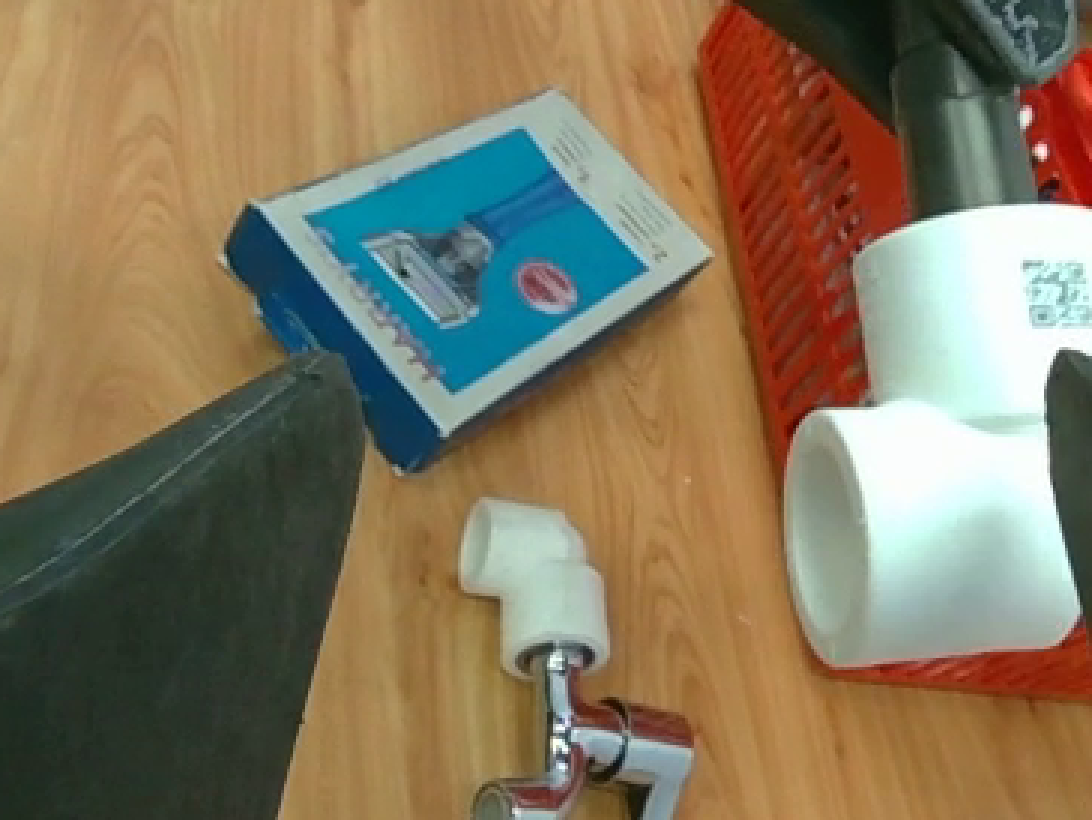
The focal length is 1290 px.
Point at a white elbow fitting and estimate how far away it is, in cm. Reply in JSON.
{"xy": [916, 492], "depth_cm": 16.3}
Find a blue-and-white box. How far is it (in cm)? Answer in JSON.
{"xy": [477, 252], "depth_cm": 52.5}
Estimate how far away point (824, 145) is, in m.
0.595
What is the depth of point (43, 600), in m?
0.082
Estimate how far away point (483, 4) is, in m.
0.679
